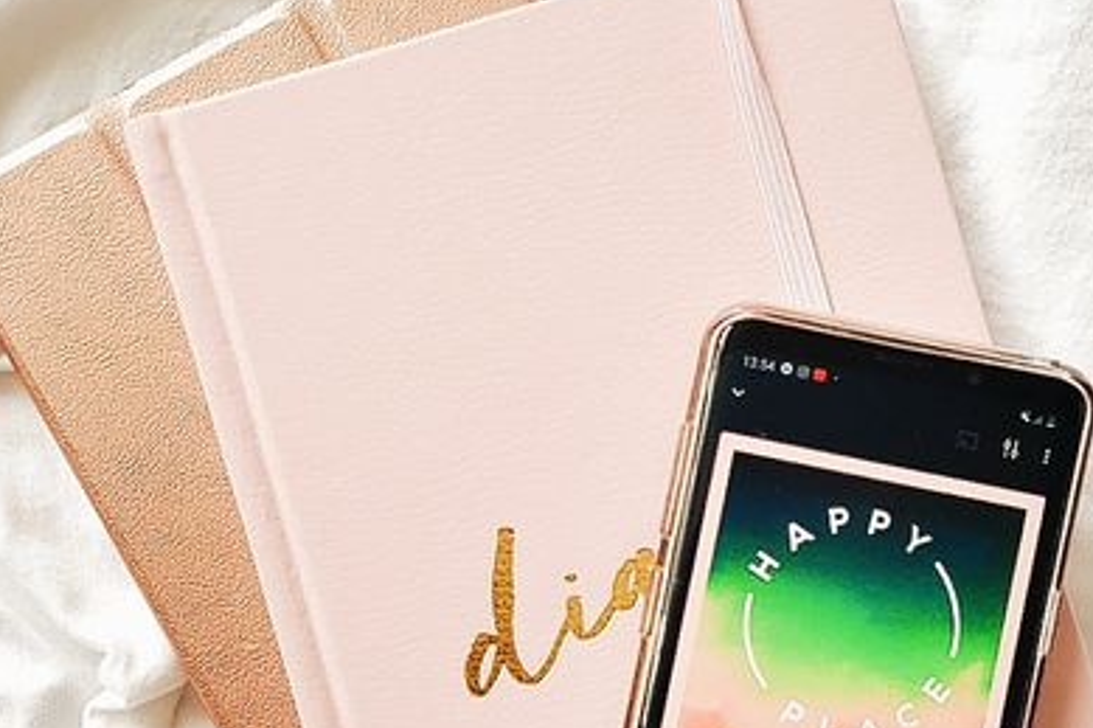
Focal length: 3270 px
Question: depth of the rose gold phone case at column 650, row 684
A rough figure will do. Tell me briefly.
Answer: The camera is 61cm from the rose gold phone case at column 650, row 684.

Question: Between the phone volume button at column 678, row 476 and the pink notebook at column 535, row 456, how far is it? A rough figure will do. Tell me briefly.
Answer: About 3cm.

Question: In this image, is the pink notebook at column 535, row 456 over 100cm away from the camera?
Answer: Nope

Question: How far would I have to move to get from the rose gold phone case at column 650, row 684 to pixel column 37, row 378 in a straight line? A rough figure will do. Tell me briefly.
Answer: Best guess: 14cm.

Question: Let me know whether the phone volume button at column 678, row 476 is farther from the camera than 150cm.
Answer: Nope

Question: In three-dimensional space, how far apart are pixel column 473, row 347 and pixel column 206, row 456? A rough figure will do. Tell me briefly.
Answer: About 6cm.

